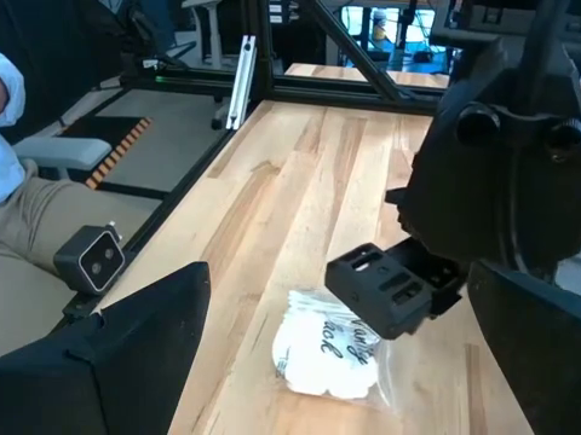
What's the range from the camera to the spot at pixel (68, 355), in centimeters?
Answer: 6.1
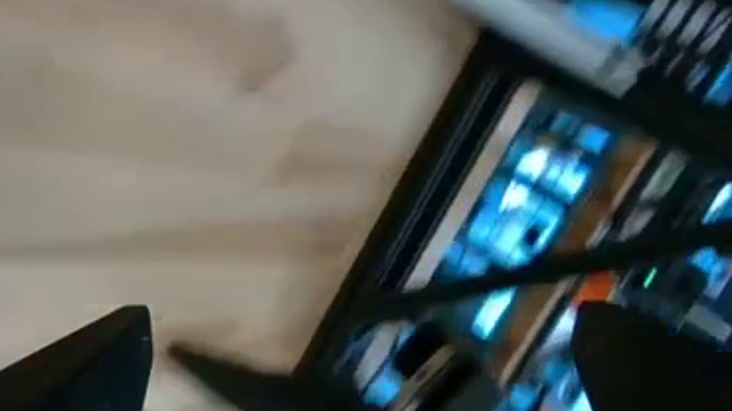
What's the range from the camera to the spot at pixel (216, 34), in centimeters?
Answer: 26.6
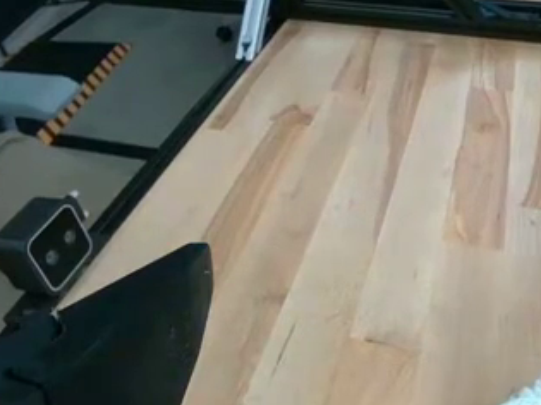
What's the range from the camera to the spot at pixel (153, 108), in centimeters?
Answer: 221.0
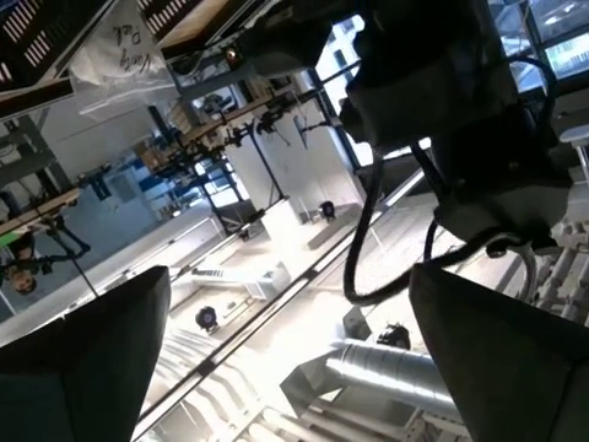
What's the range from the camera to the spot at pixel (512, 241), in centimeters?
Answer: 24.3
